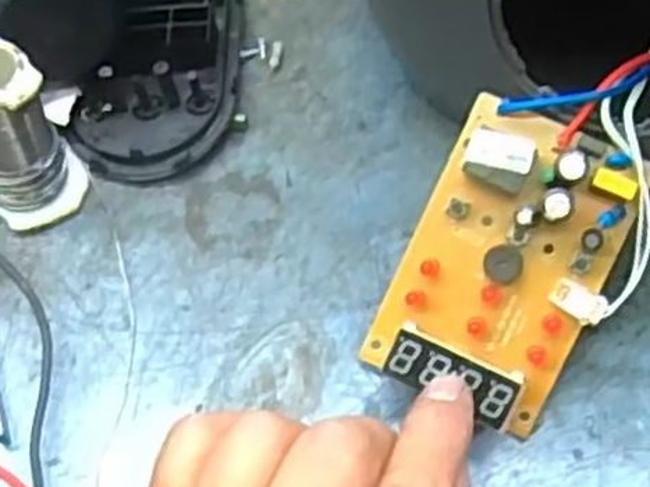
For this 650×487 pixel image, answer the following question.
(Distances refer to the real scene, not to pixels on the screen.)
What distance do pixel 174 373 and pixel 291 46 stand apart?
0.485ft

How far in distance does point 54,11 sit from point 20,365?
126 millimetres

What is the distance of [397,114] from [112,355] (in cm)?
14.3

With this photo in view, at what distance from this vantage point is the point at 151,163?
354 mm

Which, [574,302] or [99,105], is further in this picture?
[99,105]

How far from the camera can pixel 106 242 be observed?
346 millimetres

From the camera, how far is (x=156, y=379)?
32.0 cm

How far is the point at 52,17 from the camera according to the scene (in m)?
0.34

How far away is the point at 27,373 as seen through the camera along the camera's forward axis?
1.060 ft

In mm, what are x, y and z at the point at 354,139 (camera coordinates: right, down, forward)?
(11, -40, 371)

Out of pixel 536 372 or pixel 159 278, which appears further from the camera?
pixel 159 278

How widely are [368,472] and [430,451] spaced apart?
20 millimetres

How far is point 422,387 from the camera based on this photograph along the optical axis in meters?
0.30

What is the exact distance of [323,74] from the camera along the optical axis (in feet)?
1.27

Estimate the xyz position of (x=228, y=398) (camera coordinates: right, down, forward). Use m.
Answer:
(-0.032, 0.051, 0.316)

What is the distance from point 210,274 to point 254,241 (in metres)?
0.02

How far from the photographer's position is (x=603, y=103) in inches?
11.70

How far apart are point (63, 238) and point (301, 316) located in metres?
0.09

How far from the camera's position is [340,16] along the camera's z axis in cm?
40.1

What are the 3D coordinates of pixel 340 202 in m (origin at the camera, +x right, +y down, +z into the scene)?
(0.006, -0.015, 0.356)

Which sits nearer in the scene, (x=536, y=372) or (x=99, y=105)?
(x=536, y=372)
